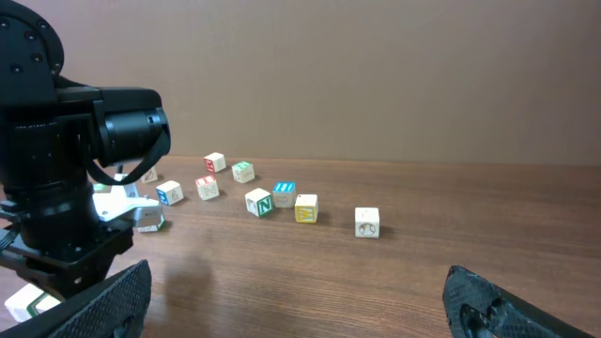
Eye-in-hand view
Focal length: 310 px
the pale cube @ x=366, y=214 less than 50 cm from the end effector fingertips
yes
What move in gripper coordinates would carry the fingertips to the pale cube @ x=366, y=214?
8.8 cm right, then 14.9 cm down, then 26.6 cm forward
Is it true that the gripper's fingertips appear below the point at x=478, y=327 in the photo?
no
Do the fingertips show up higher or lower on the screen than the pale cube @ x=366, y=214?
lower
